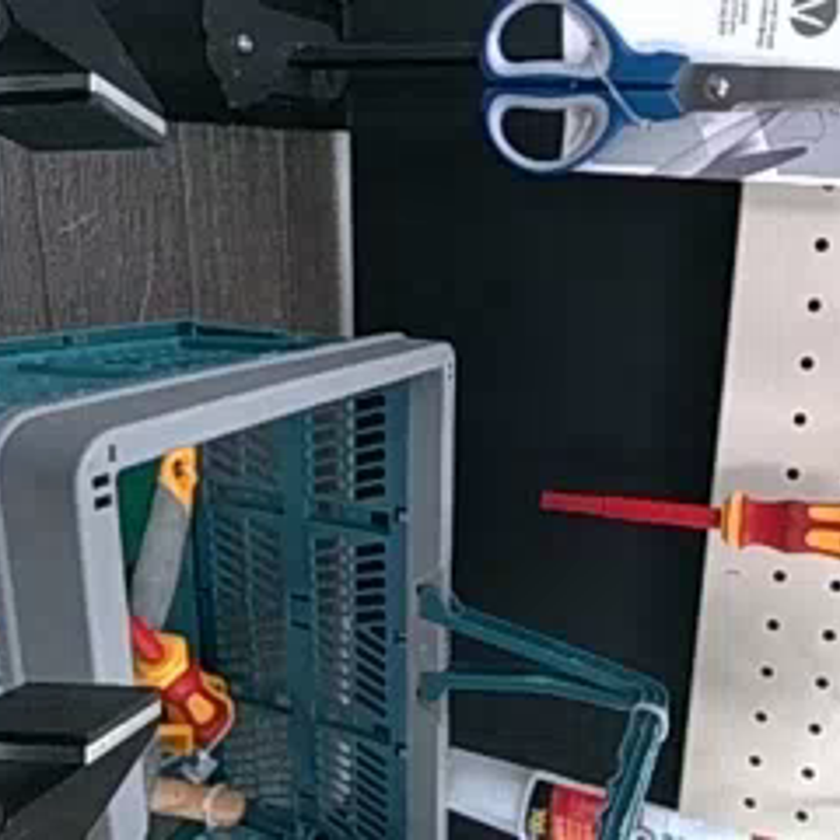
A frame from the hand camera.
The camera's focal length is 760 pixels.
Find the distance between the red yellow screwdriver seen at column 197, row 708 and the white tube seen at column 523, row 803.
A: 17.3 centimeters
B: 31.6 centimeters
A

